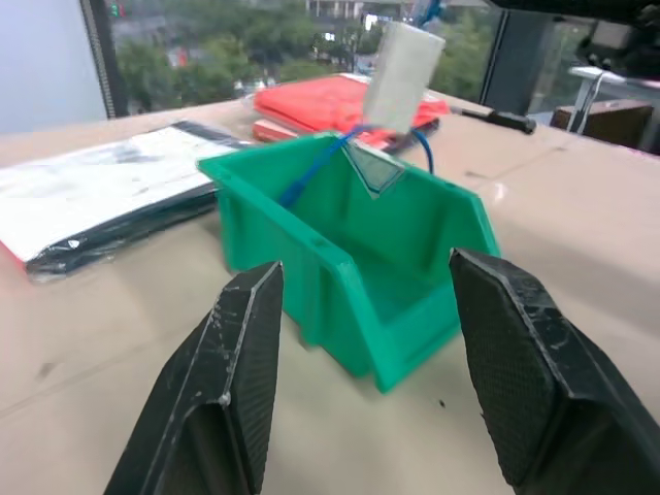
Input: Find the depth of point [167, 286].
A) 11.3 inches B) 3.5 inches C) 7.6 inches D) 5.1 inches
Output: A
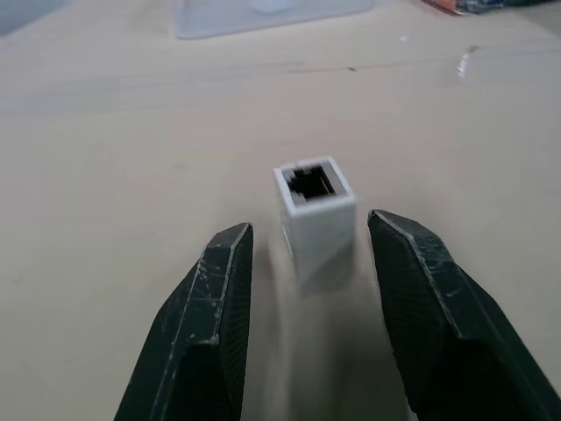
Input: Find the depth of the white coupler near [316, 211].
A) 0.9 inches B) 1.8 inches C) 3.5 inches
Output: C
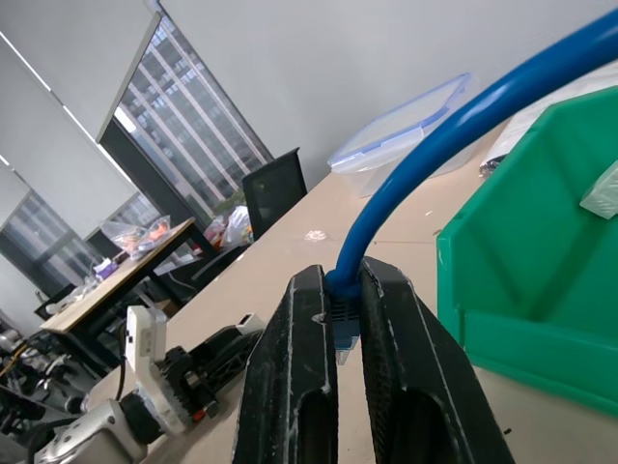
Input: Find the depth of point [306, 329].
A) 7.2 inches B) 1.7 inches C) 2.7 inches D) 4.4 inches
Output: C
